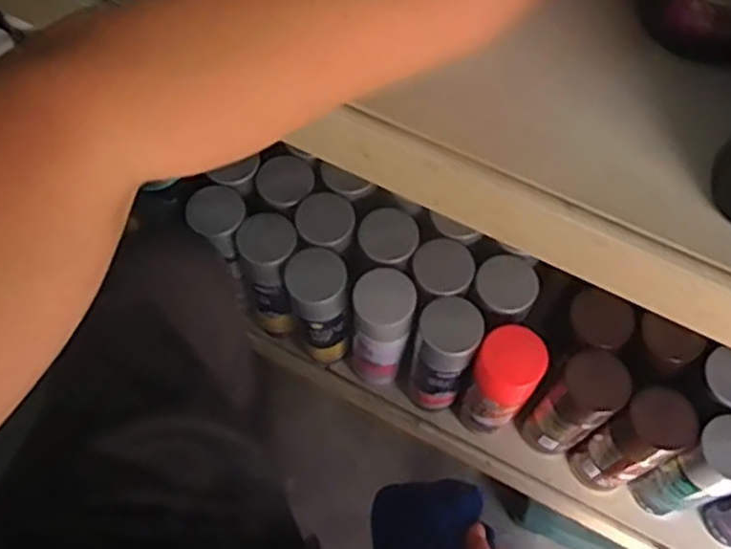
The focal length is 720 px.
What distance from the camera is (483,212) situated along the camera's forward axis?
15.71 inches

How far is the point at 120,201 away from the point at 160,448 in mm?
364

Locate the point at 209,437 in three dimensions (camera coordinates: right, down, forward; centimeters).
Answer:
(-12.9, 13.5, 59.9)

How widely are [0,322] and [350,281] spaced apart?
522mm

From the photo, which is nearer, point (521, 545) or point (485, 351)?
point (485, 351)

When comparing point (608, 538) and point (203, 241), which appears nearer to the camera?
point (203, 241)

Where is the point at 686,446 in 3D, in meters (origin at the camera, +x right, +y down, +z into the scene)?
(0.287, 0.153, 0.651)

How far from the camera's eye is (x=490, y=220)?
15.79 inches

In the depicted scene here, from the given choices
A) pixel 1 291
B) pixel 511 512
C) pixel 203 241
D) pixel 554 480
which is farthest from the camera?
pixel 511 512

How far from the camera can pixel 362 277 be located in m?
0.728

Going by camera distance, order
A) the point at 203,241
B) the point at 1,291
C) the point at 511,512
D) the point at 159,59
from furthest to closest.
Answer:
the point at 511,512, the point at 203,241, the point at 159,59, the point at 1,291

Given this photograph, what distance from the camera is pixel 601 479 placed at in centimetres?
78.8

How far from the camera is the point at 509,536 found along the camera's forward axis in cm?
97.9

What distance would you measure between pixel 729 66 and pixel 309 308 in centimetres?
44.8

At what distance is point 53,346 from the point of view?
24.5 centimetres

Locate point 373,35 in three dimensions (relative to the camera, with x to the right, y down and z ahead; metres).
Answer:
(0.003, -0.099, 0.301)

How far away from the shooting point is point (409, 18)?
0.307 m

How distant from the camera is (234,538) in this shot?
1.835ft

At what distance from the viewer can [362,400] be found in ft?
2.948

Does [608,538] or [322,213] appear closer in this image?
[322,213]

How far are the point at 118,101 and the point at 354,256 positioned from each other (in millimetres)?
508

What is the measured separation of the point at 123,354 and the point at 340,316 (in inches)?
9.71

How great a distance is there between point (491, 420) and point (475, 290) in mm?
155
